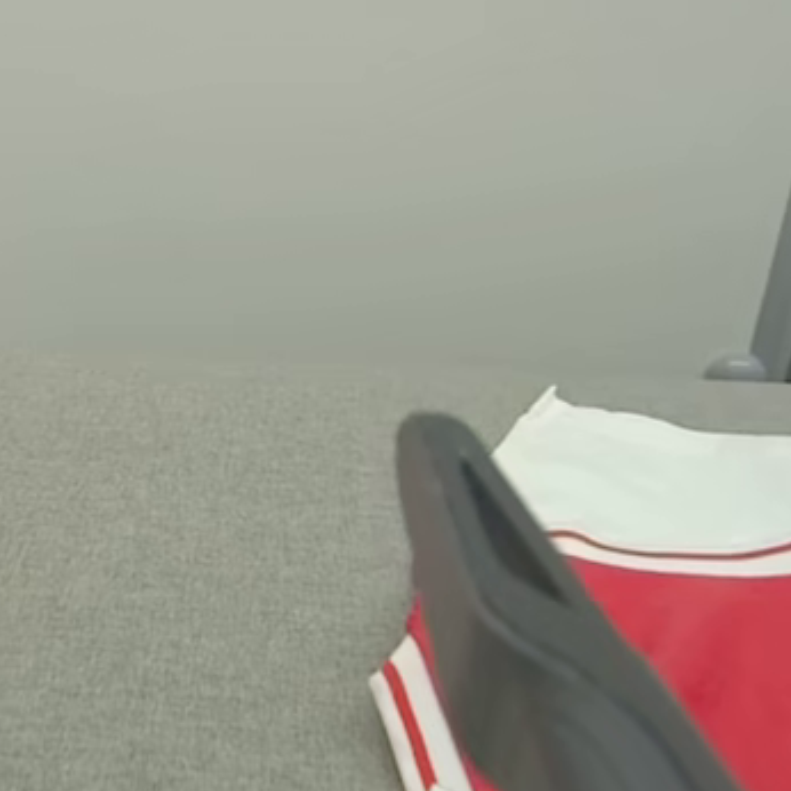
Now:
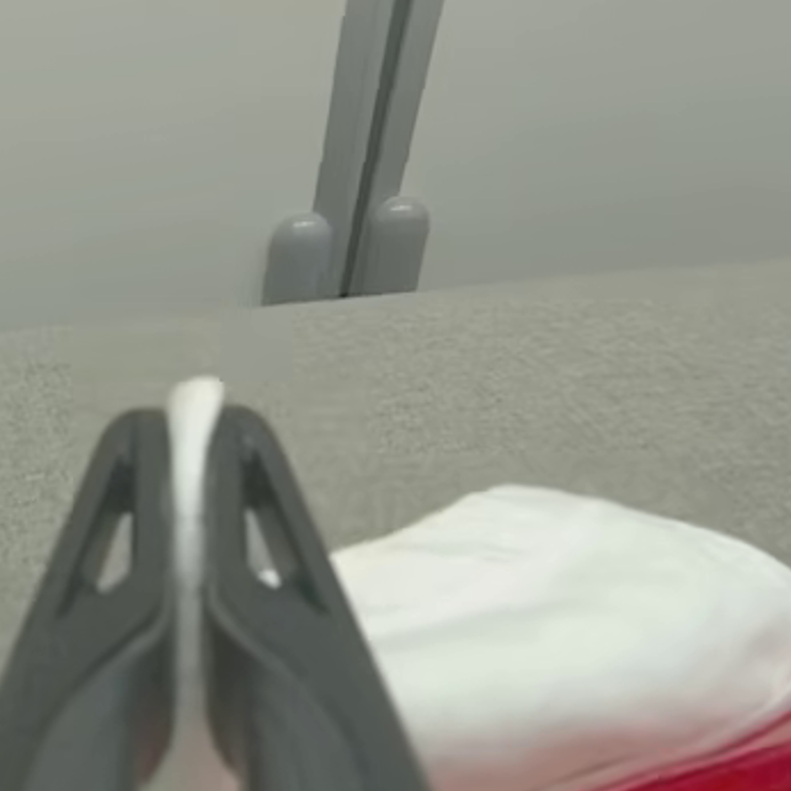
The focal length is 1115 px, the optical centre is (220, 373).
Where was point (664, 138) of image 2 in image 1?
out of view
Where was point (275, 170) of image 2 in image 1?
[719, 308]
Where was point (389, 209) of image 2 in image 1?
out of view
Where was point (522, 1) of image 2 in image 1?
out of view
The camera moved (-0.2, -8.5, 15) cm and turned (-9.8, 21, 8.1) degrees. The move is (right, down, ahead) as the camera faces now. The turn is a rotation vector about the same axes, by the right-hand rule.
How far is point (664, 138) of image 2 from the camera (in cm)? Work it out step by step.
Match in image 1: out of view, so can't triangulate
Estimated depth ≈ 70.3 cm
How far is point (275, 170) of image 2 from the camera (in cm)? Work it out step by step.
Match in image 1: (719, 308)
Lens distortion: small
With the camera's turn undone = (719, 308) rotated by (9.8, -21, -8.1) degrees = (262, 87)
Disparity in y = 87 - 170 = -83 px
Pixels from centre = 87 - 373 = -286 px
Depth = (focal length · move down - pixels from centre · move ahead) / disparity = (1115 · (-8.5) - (-286) · 15) / (-83) = (-9477.5 - (-4290)) / (-83) = -5187.5 / (-83) = 62.5 cm
